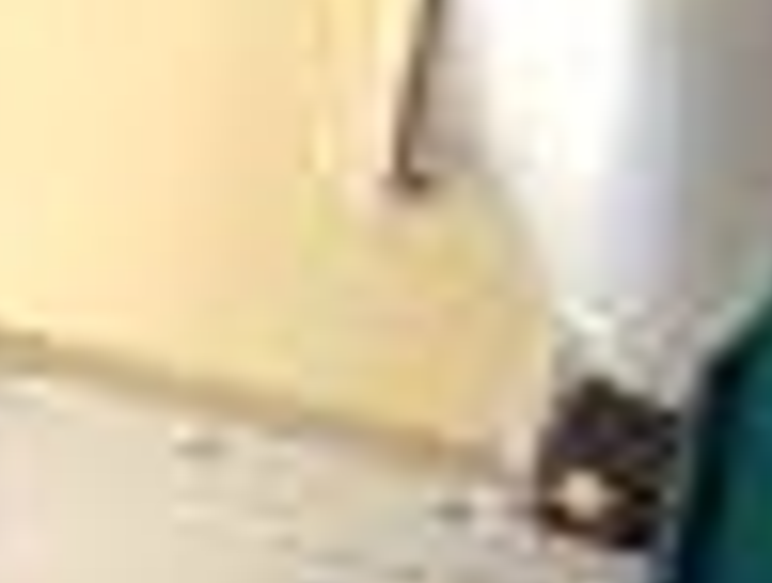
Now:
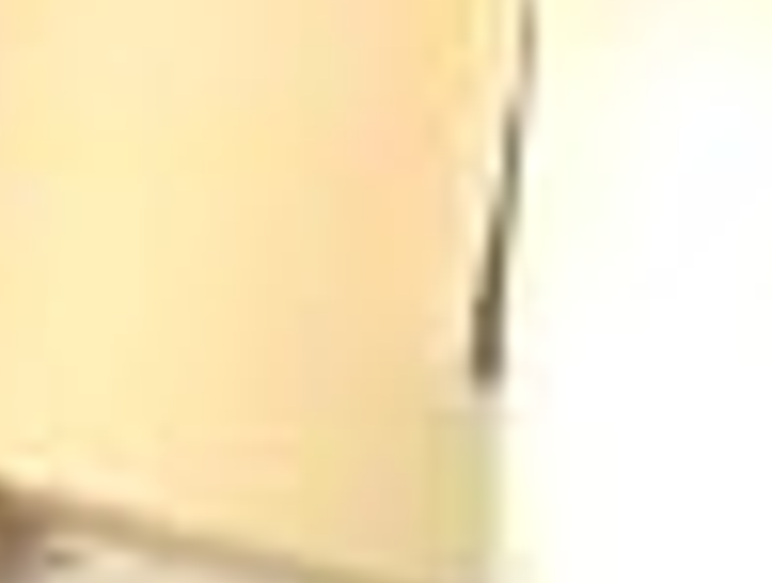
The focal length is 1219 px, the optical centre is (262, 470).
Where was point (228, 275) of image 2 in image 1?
[146, 105]
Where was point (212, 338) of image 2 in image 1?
[131, 168]
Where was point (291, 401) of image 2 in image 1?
[211, 229]
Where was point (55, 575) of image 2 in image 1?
out of view
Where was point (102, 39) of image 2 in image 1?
out of view
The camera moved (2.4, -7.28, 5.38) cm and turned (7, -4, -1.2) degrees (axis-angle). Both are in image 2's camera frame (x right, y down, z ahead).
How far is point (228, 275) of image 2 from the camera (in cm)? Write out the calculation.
In image 1: (146, 105)
Lens distortion: too large to triangulate
Depth ≈ 347.5 cm
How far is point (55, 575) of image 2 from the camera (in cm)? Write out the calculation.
In image 1: out of view, so can't triangulate
Depth ≈ 382.4 cm
